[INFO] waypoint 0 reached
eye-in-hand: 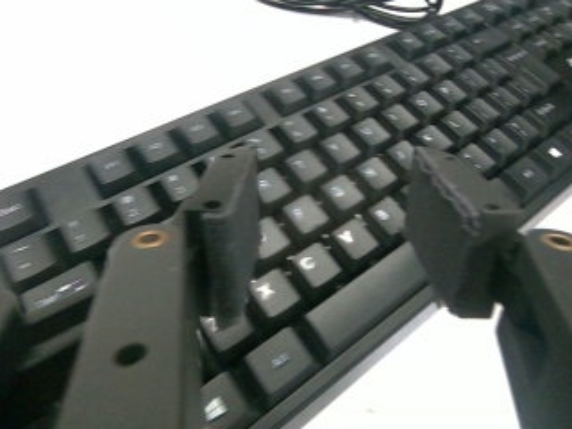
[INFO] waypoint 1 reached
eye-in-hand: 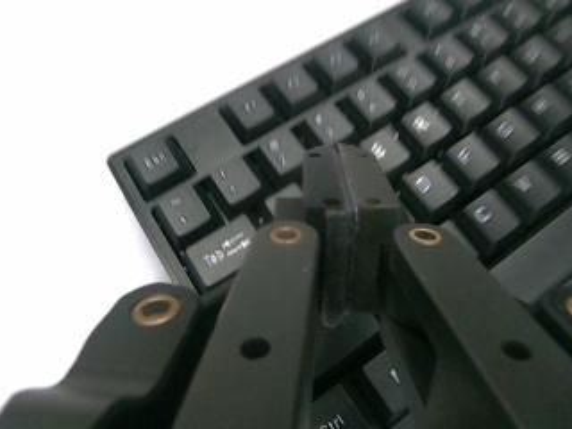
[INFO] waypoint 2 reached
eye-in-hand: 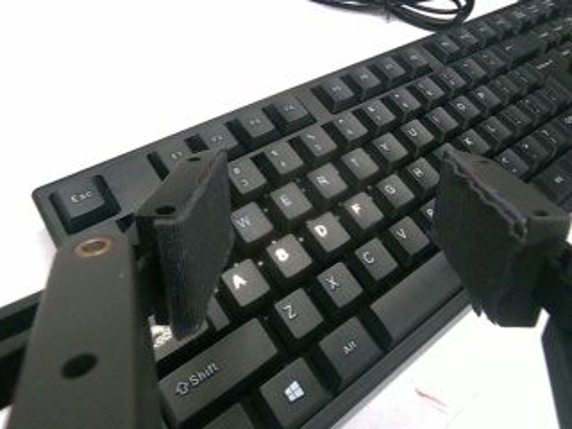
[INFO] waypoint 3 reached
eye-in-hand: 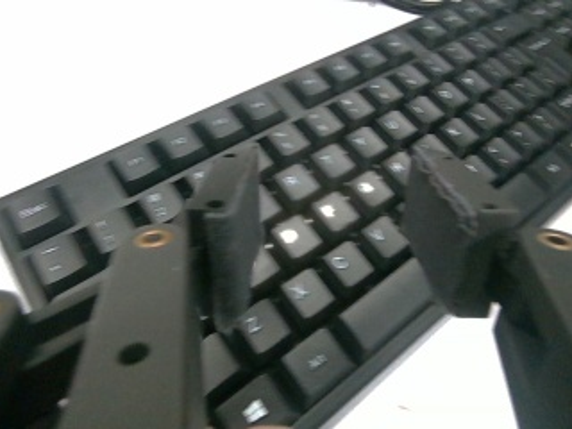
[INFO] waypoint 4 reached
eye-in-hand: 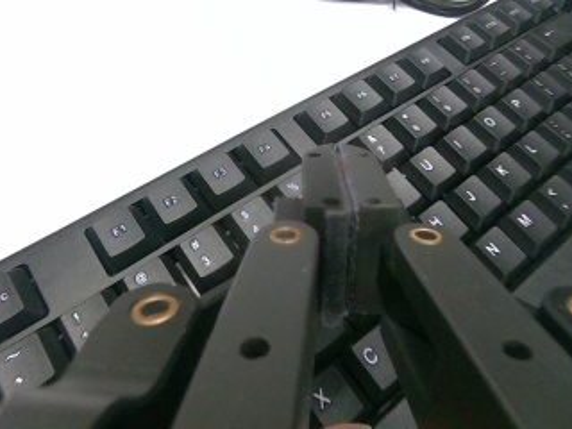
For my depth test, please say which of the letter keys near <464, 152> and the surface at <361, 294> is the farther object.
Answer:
the letter keys near <464, 152>
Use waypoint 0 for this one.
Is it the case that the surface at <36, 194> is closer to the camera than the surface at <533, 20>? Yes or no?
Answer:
yes
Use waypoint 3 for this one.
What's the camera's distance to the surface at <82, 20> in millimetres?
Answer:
221 mm
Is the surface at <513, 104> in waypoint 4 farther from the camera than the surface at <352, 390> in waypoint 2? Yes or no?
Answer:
yes
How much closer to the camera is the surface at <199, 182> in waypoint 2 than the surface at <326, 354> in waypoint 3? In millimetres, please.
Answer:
32 mm
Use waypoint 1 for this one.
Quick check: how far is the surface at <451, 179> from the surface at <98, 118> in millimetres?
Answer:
141 mm
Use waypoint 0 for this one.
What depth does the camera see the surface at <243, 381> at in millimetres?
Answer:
122 mm
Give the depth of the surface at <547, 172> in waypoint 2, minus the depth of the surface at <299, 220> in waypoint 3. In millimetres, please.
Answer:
40 mm
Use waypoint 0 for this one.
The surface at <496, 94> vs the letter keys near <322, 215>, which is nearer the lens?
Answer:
the letter keys near <322, 215>
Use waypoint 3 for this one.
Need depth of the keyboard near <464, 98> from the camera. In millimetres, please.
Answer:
184 mm
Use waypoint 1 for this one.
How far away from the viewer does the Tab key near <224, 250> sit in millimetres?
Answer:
119 mm
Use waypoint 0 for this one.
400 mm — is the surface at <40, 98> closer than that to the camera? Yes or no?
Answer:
yes
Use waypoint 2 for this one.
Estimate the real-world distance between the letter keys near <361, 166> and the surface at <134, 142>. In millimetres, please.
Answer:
105 mm
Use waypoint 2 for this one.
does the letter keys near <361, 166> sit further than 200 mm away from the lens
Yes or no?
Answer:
no
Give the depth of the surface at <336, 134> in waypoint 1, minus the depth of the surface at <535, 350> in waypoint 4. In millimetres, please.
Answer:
83 mm
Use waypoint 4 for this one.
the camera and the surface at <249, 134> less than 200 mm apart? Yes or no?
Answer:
yes
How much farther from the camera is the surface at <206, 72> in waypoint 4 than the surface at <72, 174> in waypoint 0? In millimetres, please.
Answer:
32 mm
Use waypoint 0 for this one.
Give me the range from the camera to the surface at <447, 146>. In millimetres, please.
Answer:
176 mm
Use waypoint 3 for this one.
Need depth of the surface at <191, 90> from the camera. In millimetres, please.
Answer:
201 mm
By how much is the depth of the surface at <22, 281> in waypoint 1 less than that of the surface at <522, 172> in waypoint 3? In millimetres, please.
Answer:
29 mm
